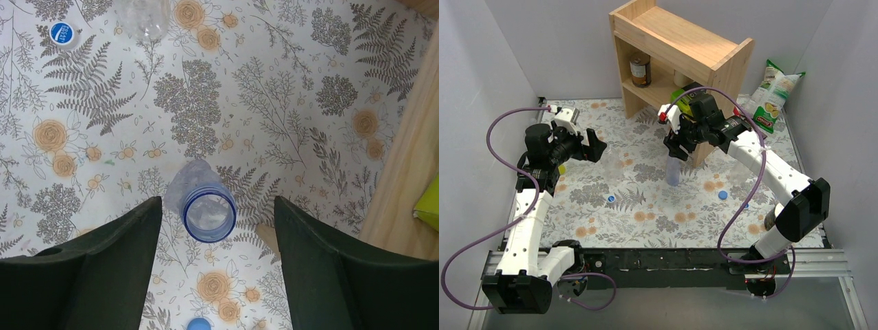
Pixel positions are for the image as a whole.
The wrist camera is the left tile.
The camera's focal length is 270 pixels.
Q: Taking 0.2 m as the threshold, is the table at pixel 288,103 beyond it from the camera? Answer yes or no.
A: yes
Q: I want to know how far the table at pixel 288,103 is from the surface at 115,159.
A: 0.244 m
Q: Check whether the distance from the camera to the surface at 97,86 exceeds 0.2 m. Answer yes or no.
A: yes
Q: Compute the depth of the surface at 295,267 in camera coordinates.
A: 0.106 m
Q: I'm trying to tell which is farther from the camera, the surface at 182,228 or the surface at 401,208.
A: the surface at 182,228
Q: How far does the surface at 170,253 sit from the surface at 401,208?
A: 0.279 m
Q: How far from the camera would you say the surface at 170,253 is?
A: 0.358 m
